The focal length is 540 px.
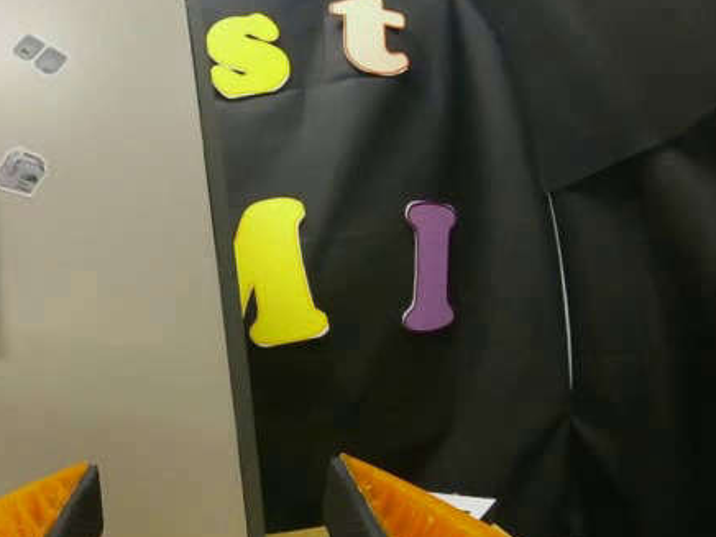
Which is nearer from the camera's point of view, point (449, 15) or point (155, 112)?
point (155, 112)

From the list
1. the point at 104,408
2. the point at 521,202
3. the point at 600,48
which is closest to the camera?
the point at 104,408

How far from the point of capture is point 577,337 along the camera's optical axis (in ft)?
3.734

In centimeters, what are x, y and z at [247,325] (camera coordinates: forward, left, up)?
(91.2, 19.7, -11.8)

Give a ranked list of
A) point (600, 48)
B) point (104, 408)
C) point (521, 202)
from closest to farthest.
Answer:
point (104, 408)
point (600, 48)
point (521, 202)

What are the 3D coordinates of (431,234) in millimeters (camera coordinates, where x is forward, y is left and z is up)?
(1072, -155, 79)

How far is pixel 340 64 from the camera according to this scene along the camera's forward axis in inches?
41.46

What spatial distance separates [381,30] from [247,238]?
25.96 inches

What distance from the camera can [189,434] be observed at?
0.360 m

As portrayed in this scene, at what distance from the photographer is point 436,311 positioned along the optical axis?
3.502ft

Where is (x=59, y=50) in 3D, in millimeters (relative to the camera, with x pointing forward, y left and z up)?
(353, 241, 219)

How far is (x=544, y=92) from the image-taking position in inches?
43.44

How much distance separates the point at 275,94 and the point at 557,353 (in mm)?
913

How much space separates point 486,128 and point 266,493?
102.2 cm

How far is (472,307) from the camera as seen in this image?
1108mm

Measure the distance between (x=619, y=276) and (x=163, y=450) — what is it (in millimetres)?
965

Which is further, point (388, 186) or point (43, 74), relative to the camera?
point (388, 186)

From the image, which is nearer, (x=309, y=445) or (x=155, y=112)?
(x=155, y=112)

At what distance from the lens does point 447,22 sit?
3.856ft

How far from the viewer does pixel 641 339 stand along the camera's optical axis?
949mm

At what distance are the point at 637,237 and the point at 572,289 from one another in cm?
25.0

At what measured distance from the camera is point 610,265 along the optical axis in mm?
1020

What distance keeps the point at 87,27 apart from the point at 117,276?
0.258 m
